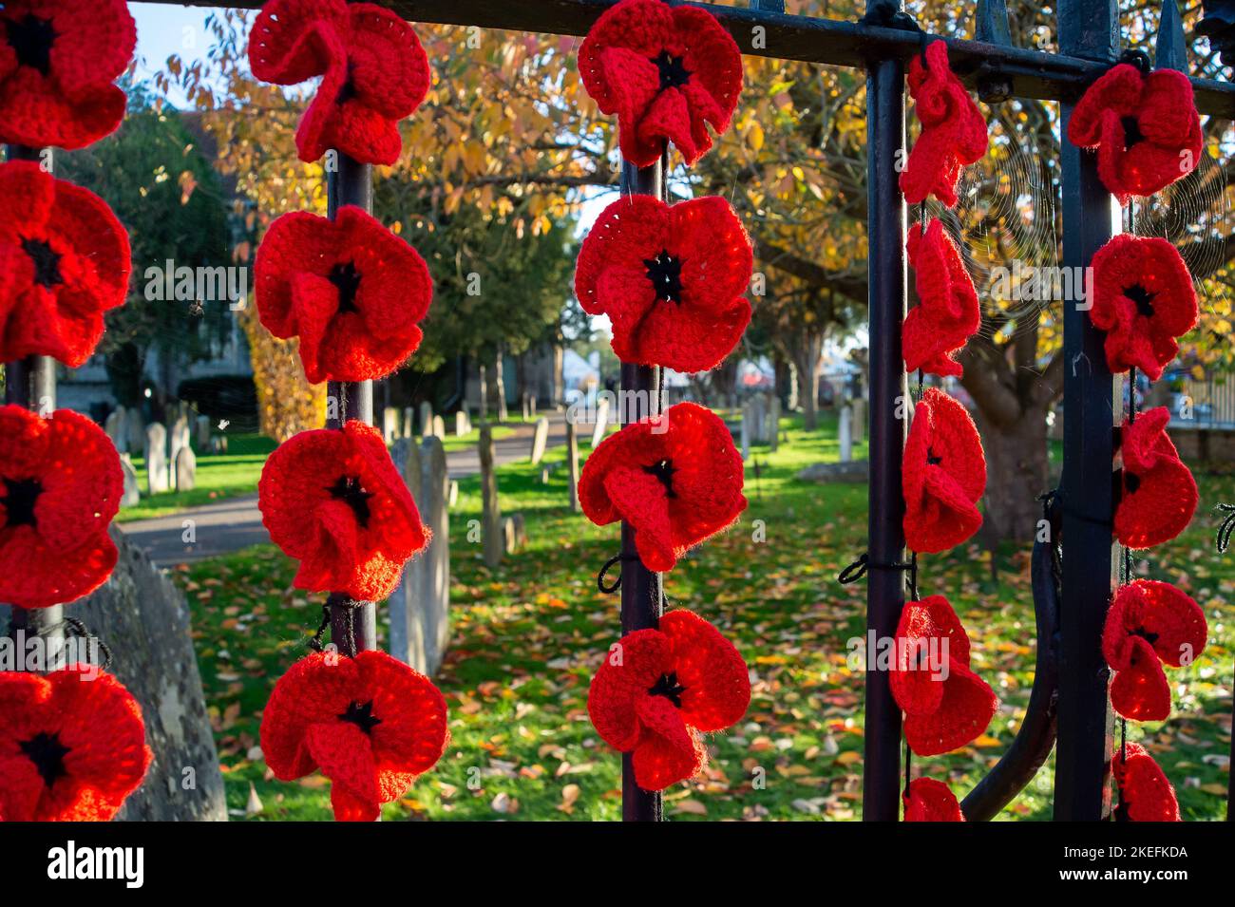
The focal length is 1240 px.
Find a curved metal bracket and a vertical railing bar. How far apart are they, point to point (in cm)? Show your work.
Curved metal bracket: at (1040, 691), depth ≈ 77.8 cm
Vertical railing bar: at (887, 436), depth ≈ 70.5 cm
Difference in the image plane ≈ 19.5 cm
Depth difference = 77.8 − 70.5 = 7.3 cm
Distance = √(difference in the image plane² + depth difference²) = √(19.5² + 7.3²) = 20.8 cm
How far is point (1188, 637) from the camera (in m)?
0.73
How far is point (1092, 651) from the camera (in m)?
0.75
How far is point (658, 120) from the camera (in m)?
0.63
